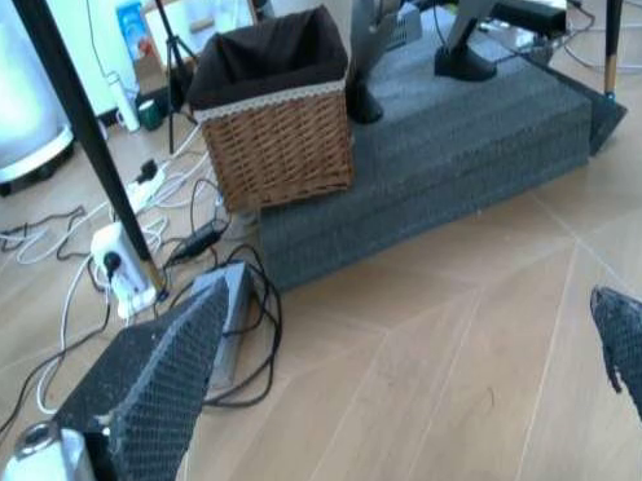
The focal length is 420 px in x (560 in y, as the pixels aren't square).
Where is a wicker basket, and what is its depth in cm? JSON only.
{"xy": [280, 145], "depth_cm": 86.9}
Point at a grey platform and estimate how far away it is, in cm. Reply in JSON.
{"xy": [454, 148], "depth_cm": 93.4}
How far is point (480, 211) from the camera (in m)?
0.954
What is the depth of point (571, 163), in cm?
95.7
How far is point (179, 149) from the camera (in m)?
1.770
